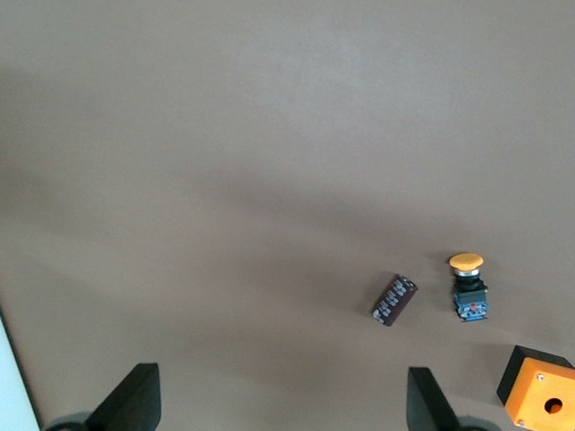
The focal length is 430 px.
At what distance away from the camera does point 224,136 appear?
0.528 m

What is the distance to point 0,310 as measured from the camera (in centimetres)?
61.4

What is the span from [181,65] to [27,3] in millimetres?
197

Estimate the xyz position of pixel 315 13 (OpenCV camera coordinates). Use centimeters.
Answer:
(3.3, -23.2, 48.8)

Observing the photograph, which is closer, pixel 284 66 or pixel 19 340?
pixel 284 66

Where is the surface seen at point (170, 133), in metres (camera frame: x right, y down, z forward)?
(-0.143, -0.101, 0.536)

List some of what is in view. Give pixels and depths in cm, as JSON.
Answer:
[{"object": "orange box", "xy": [545, 393], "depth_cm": 47.7}]

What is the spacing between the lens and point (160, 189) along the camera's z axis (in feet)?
1.810

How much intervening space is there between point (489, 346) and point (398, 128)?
0.308 meters

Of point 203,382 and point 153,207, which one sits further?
point 203,382

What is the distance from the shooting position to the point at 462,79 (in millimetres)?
481

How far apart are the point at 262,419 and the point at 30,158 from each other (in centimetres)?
46.9

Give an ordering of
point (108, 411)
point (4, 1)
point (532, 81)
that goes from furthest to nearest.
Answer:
point (4, 1), point (532, 81), point (108, 411)

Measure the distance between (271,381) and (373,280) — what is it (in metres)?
0.203

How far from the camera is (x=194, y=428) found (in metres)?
0.615

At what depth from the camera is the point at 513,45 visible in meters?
0.467

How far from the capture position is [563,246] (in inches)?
19.75

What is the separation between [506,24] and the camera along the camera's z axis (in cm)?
46.4
